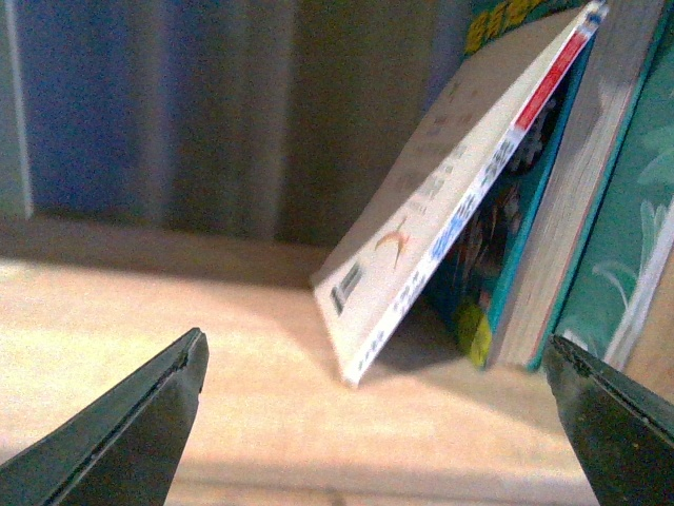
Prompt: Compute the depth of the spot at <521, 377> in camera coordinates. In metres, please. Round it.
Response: About 0.26 metres.

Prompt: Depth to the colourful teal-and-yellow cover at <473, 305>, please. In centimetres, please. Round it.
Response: About 27 centimetres from the camera.

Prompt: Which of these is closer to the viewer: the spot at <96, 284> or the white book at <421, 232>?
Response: Going with the white book at <421, 232>.

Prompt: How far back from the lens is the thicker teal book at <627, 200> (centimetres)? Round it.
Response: Looks like 21 centimetres.

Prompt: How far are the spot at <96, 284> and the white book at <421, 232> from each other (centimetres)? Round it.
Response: Somewhere around 25 centimetres.

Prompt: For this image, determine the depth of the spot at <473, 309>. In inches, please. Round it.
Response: It's 11 inches away.

